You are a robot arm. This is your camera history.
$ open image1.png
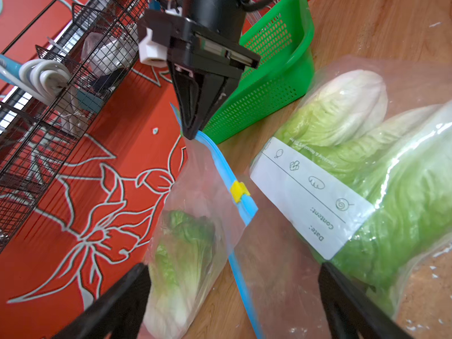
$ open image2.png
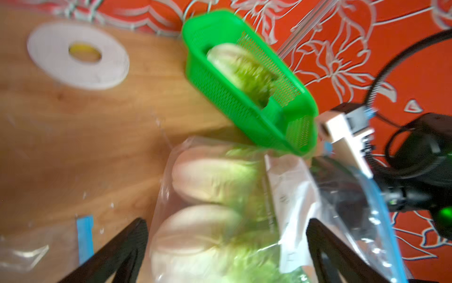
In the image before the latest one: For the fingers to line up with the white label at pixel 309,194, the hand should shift 6 cm to the right.
